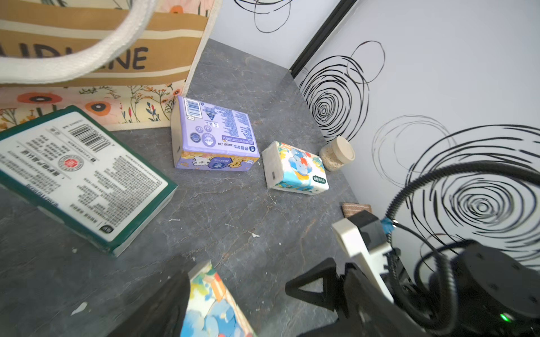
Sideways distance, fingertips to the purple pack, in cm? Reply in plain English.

Should be 8.4cm to the left.

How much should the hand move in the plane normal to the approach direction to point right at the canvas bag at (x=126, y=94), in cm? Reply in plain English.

You'd move 19.0cm to the left and 6.0cm up.

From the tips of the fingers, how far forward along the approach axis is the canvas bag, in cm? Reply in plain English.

About 20.8cm.

